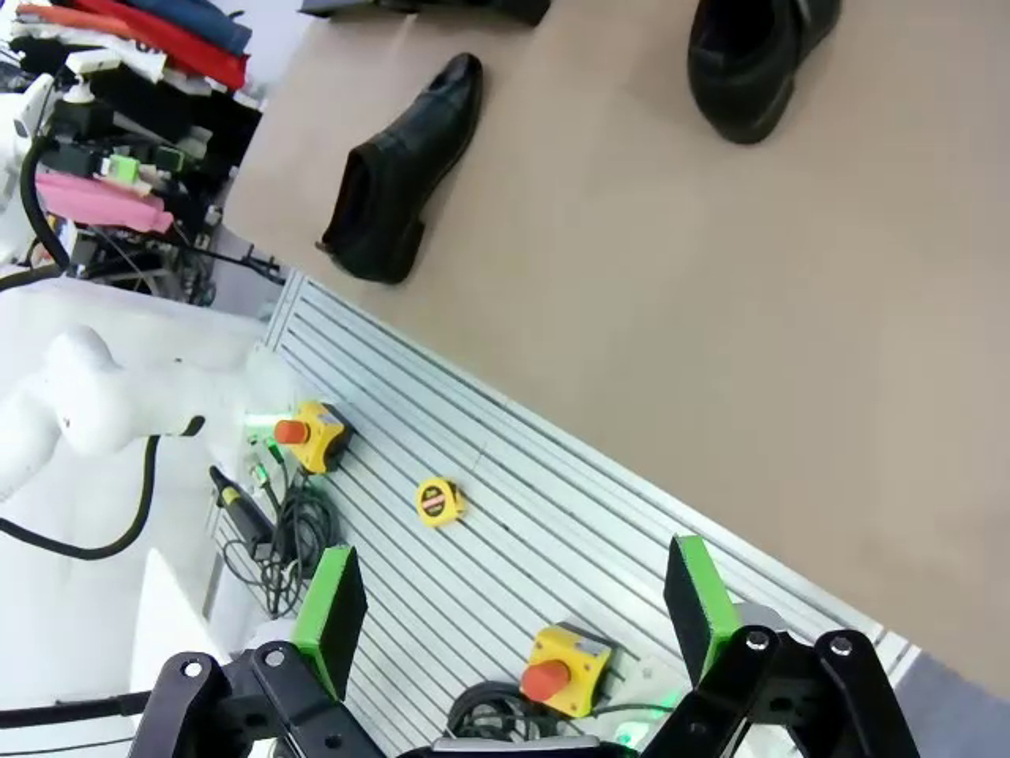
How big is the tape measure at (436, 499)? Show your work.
Real size ≈ 5.9 cm
Edges: (427, 480), (448, 521)
Size in pixels = √((448 − 427)² + (521 − 480)²) = 46 px
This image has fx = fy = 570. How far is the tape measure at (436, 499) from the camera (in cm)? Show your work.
Depth = focal length × real size ÷ size in pixels = 570 × 5.9 ÷ 46 = 73.1 cm
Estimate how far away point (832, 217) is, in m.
0.370
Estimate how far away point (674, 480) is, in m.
0.425
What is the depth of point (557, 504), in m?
0.629
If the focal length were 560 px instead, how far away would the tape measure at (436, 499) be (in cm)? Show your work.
Depth = focal length × real size ÷ size in pixels = 560 × 5.9 ÷ 46 = 71.8 cm
